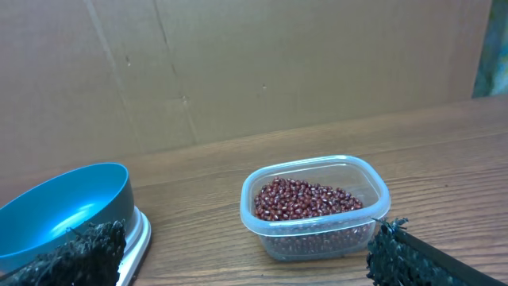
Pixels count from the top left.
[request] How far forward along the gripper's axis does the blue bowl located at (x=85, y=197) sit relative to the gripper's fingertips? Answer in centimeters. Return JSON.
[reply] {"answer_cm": 24.7}
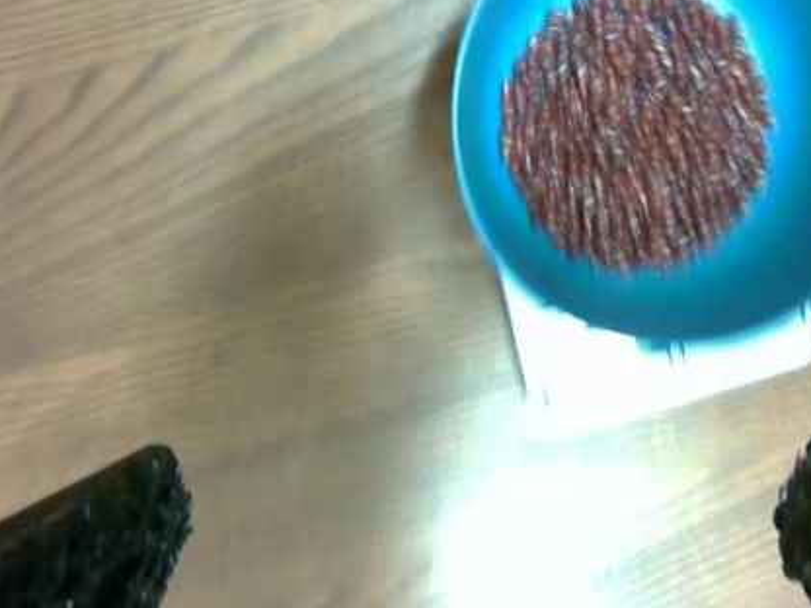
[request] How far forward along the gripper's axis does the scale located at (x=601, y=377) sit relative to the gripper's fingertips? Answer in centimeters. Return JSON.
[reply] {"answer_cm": 18.8}
